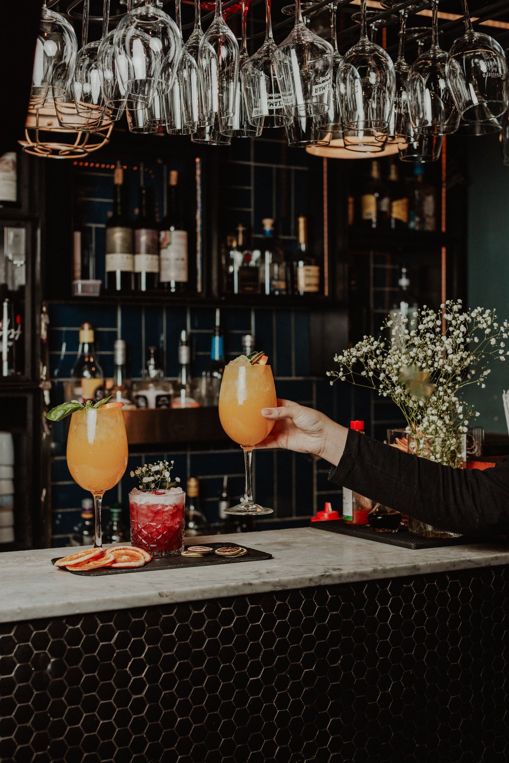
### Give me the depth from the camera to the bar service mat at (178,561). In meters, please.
1.763 meters

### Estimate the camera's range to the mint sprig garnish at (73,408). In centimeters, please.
176.3 centimeters

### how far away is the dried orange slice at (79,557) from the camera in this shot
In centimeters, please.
174.7 centimeters

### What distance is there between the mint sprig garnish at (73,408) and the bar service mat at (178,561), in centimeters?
24.9 centimeters

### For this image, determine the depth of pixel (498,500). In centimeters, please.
186.0 centimeters

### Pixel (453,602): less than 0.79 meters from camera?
no

